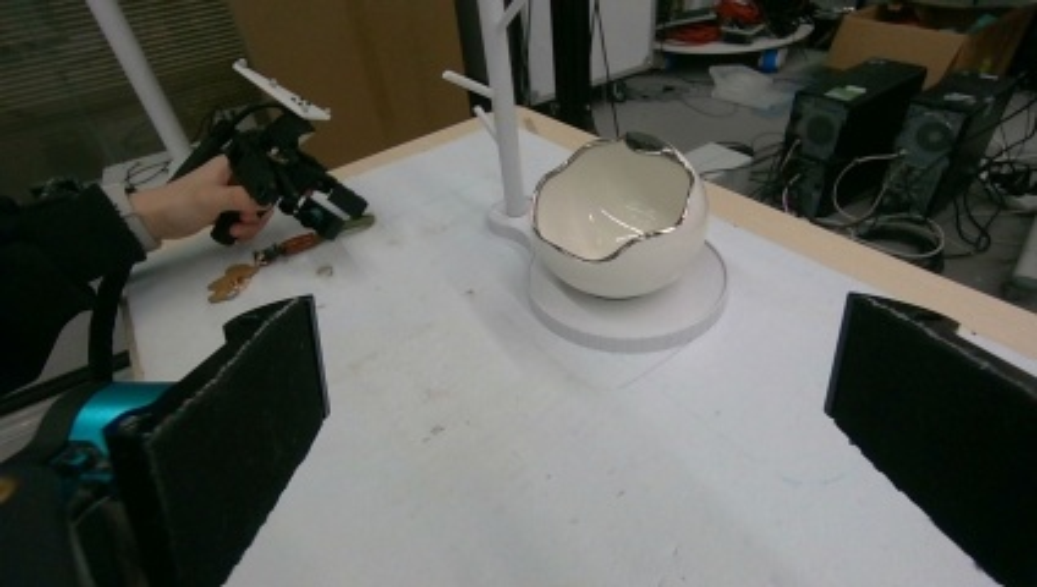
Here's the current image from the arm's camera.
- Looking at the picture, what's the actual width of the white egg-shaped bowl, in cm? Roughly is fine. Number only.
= 13
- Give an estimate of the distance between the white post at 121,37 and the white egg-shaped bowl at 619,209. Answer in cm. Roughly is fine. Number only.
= 198
